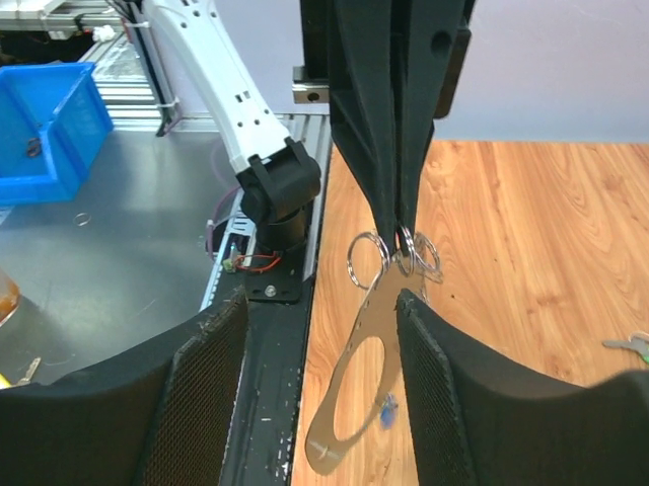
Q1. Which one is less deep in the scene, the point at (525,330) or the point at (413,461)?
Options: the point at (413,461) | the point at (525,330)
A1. the point at (413,461)

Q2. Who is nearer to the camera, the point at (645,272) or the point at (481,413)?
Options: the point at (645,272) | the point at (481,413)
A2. the point at (481,413)

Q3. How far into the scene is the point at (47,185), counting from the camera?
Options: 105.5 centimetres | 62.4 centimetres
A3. 62.4 centimetres

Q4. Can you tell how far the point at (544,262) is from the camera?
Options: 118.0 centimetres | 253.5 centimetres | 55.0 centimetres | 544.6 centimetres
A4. 55.0 centimetres

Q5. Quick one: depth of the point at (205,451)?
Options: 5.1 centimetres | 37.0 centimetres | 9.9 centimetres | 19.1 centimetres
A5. 9.9 centimetres

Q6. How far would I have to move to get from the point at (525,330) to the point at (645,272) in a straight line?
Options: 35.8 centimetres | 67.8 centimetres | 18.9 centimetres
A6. 18.9 centimetres

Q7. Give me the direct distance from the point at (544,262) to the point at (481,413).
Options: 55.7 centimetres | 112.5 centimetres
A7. 55.7 centimetres

